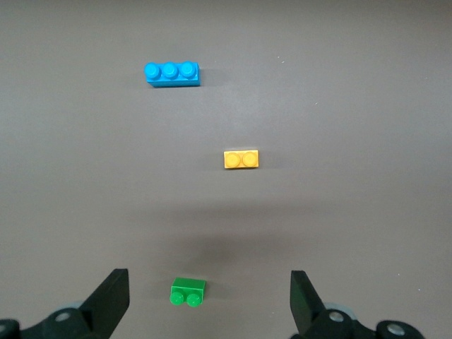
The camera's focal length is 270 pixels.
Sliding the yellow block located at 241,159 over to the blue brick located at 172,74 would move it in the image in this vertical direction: up.
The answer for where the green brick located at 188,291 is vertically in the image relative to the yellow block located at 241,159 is down.
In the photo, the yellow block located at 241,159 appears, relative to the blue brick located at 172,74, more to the right.
